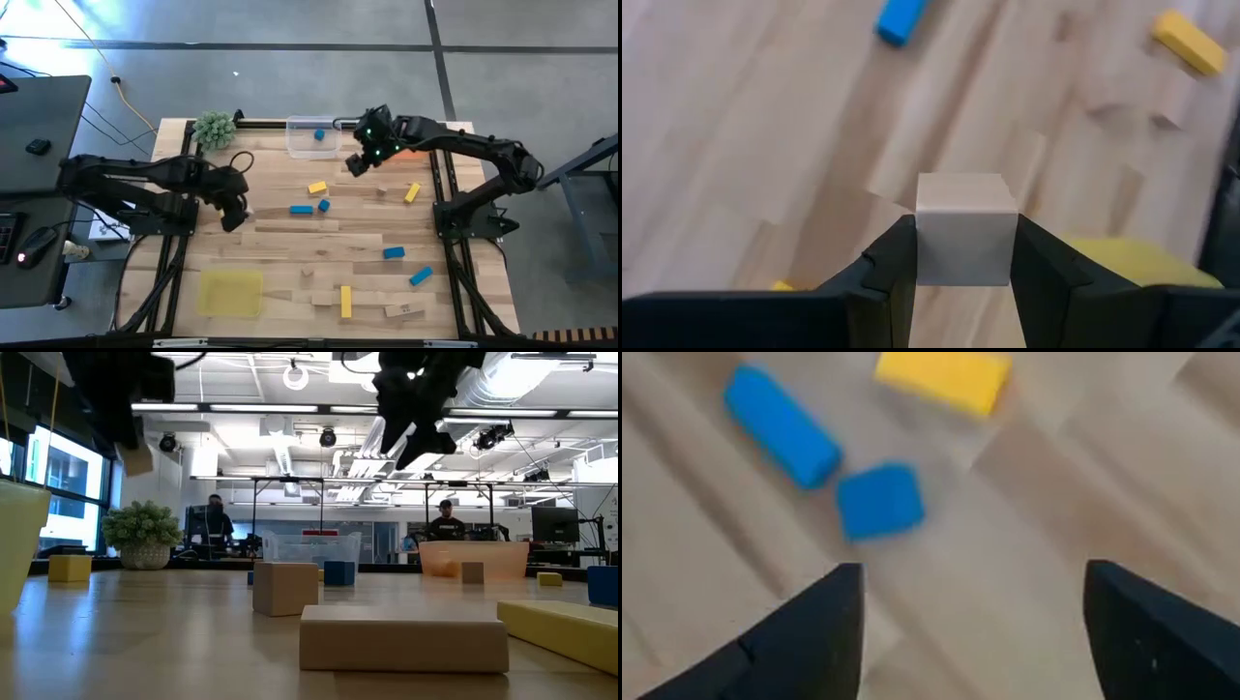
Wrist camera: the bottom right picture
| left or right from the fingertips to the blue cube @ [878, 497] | left |
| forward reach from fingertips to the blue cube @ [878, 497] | 0.17 metres |
